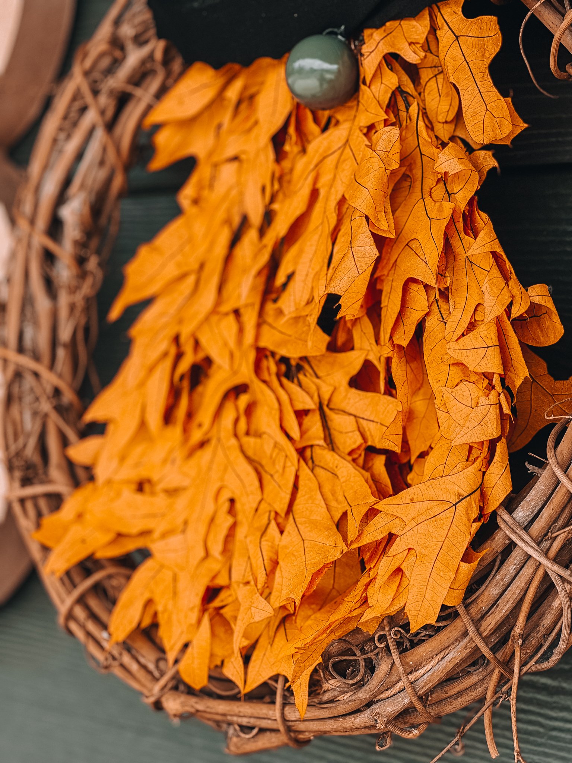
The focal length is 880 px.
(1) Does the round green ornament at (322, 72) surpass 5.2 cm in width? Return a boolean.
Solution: False
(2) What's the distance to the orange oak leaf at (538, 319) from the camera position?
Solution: ~37 cm
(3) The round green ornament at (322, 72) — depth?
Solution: ~39 cm
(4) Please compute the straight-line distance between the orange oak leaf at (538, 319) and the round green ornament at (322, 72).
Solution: ~14 cm
